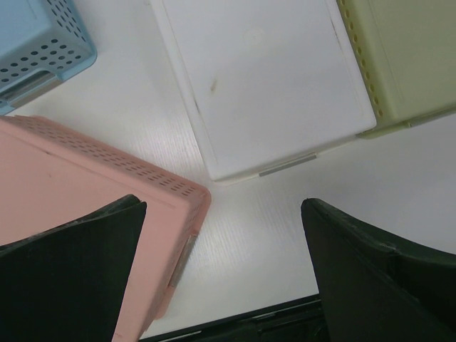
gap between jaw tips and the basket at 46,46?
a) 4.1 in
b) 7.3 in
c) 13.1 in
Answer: c
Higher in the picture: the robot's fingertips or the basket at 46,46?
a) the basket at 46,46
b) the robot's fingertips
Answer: a
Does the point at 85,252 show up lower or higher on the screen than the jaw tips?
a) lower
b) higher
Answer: a
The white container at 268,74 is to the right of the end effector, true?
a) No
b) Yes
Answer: b
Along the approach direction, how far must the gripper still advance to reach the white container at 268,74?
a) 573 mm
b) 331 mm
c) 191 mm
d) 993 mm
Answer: c
